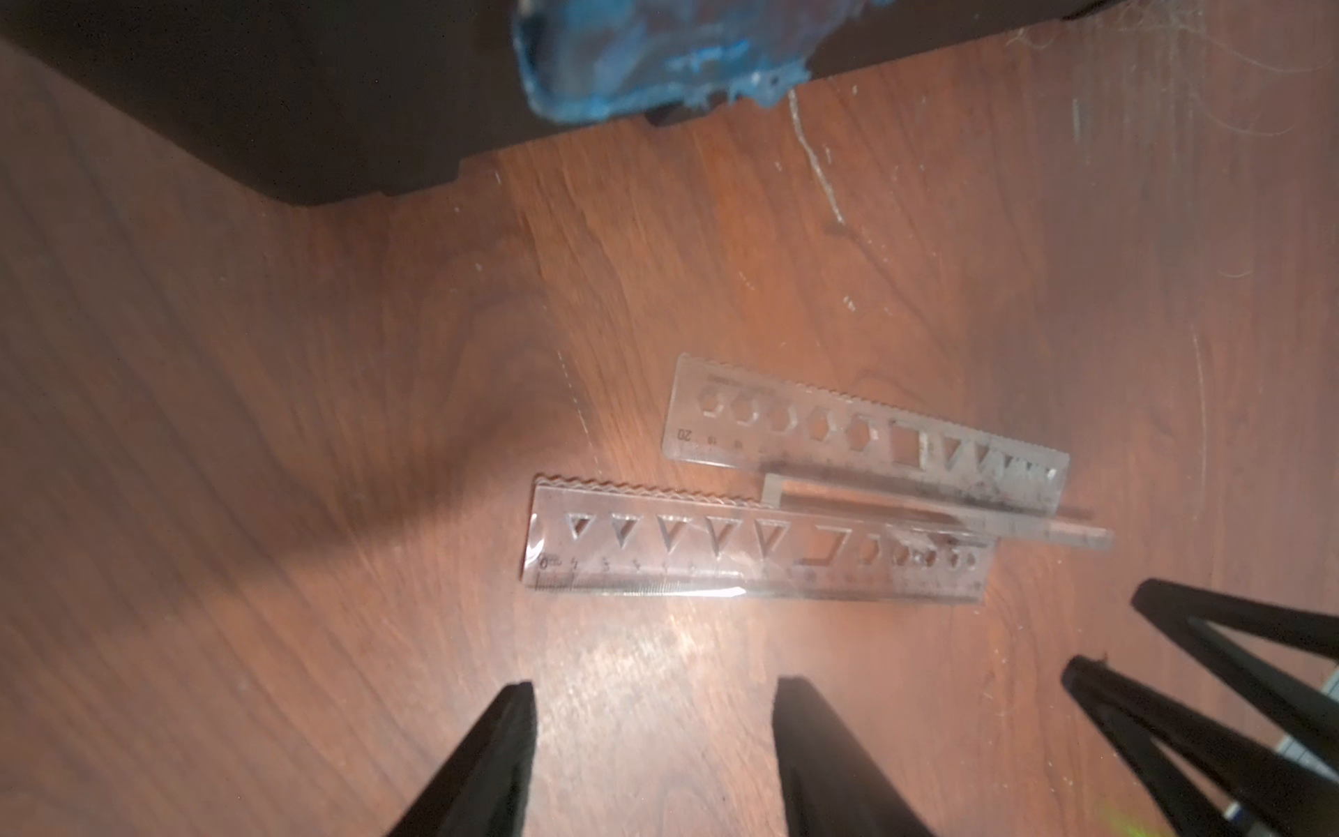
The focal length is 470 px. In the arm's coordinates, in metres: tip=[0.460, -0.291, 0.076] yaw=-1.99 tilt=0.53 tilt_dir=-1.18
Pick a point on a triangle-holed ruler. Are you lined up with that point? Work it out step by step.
Triangle-holed ruler: pixel (754, 555)
Going straight down, the gripper lands at: (594, 580)
Offset right in the picture ≈ 0.059 m
Offset up in the picture ≈ 0.000 m
Picture right, in the arm's axes = (cos(yaw), sin(yaw)) = (cos(-1.99), sin(-1.99)) = (-0.407, -0.913)
Picture up, in the arm's axes = (-sin(yaw), cos(yaw)) = (0.913, -0.407)
Move = offset right × picture right + offset up × picture up = 0.059 × (-0.407, -0.913) + 0.000 × (0.913, -0.407) = (-0.024, -0.054) m
Target = tip + move = (0.460, -0.291) + (-0.024, -0.054) = (0.436, -0.345) m
Length of the move = √((-0.024)² + (-0.054)²) = 0.059 m
Lined up (within 0.02 m)? 0.059 ≥ 0.02, so no
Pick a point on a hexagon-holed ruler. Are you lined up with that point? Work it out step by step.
Hexagon-holed ruler: pixel (862, 434)
Going straight down, the gripper lands at: (594, 580)
Offset right in the picture ≈ 0.106 m
Offset up in the picture ≈ 0.038 m
Picture right, in the arm's axes = (cos(yaw), sin(yaw)) = (cos(-1.99), sin(-1.99)) = (-0.407, -0.913)
Picture up, in the arm's axes = (-sin(yaw), cos(yaw)) = (0.913, -0.407)
Move = offset right × picture right + offset up × picture up = 0.106 × (-0.407, -0.913) + 0.038 × (0.913, -0.407) = (-0.008, -0.112) m
Target = tip + move = (0.460, -0.291) + (-0.008, -0.112) = (0.452, -0.403) m
Length of the move = √((-0.008)² + (-0.112)²) = 0.112 m
Lined up (within 0.02 m)? 0.112 ≥ 0.02, so no
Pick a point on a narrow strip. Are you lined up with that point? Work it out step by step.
Narrow strip: pixel (942, 518)
Going straight down, the gripper lands at: (594, 580)
Offset right in the picture ≈ 0.153 m
Offset up in the picture ≈ 0.003 m
Picture right, in the arm's axes = (cos(yaw), sin(yaw)) = (cos(-1.99), sin(-1.99)) = (-0.407, -0.913)
Picture up, in the arm's axes = (-sin(yaw), cos(yaw)) = (0.913, -0.407)
Move = offset right × picture right + offset up × picture up = 0.153 × (-0.407, -0.913) + 0.003 × (0.913, -0.407) = (-0.060, -0.141) m
Target = tip + move = (0.460, -0.291) + (-0.060, -0.141) = (0.400, -0.432) m
Length of the move = √((-0.060)² + (-0.141)²) = 0.153 m
Lined up (within 0.02 m)? 0.153 ≥ 0.02, so no
